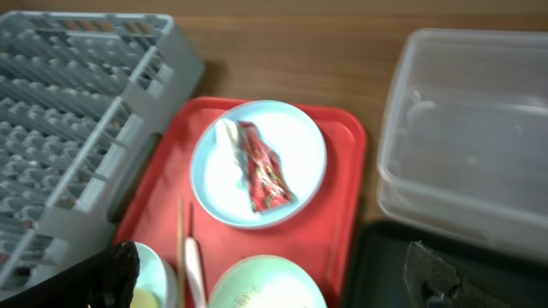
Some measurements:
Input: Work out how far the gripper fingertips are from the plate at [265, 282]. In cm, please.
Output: 22.4
